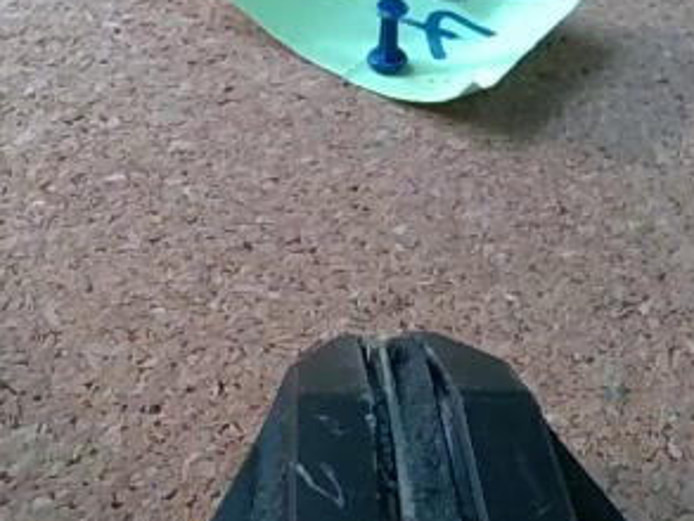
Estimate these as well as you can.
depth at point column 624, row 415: 0.12 metres.
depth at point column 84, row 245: 0.13 metres.
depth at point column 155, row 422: 0.11 metres.
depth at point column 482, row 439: 0.07 metres.
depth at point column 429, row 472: 0.07 metres.
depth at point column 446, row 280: 0.13 metres.
